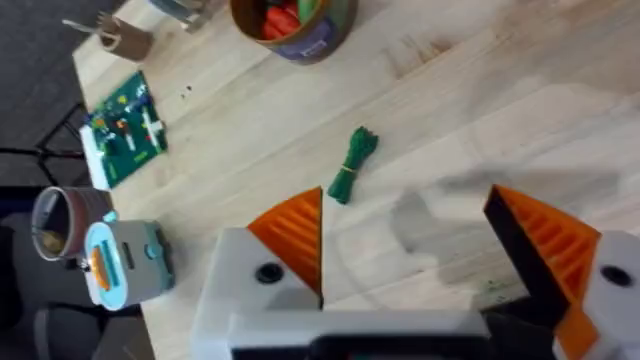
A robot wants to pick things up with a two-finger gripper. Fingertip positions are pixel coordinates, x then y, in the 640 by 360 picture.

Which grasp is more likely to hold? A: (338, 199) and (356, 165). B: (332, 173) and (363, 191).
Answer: B

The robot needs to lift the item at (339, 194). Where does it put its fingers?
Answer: [[341, 160], [367, 171]]

